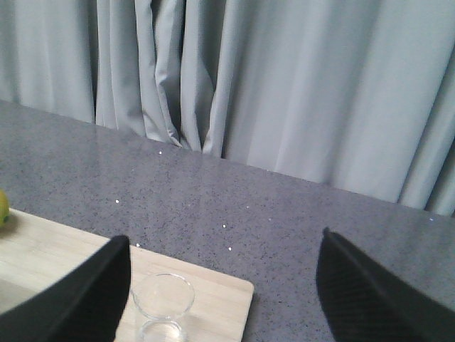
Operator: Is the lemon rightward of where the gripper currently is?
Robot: No.
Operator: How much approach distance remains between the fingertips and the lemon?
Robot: 26 cm.
